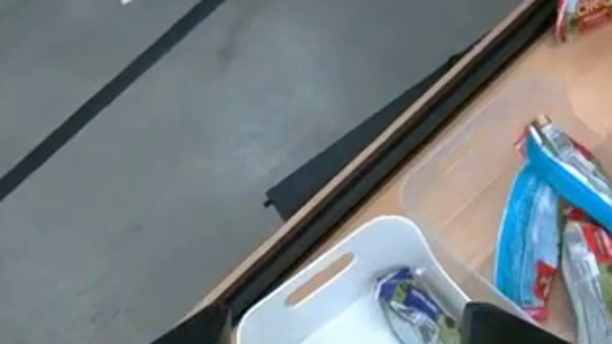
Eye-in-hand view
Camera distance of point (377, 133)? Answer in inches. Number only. 38.5
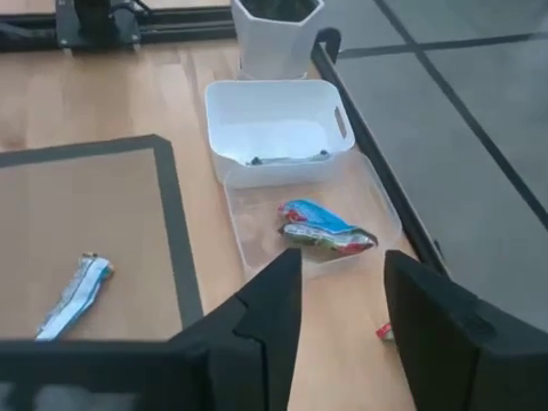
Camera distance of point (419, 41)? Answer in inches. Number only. 90.5
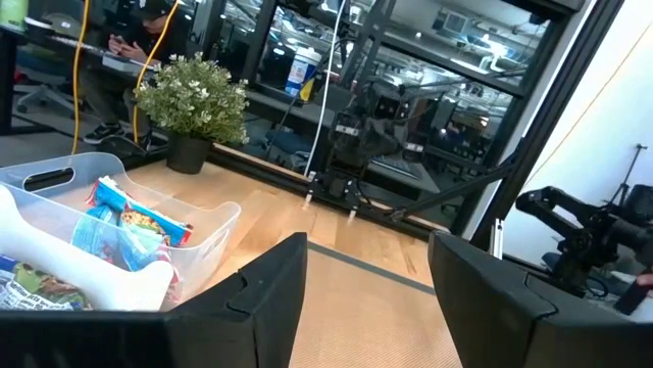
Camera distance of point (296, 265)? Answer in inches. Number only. 3.4
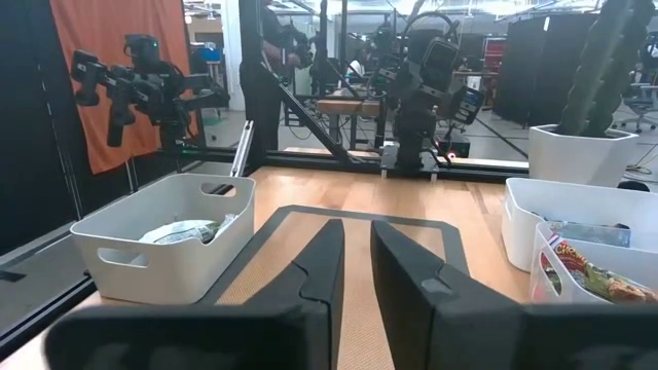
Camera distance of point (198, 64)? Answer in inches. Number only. 149.2
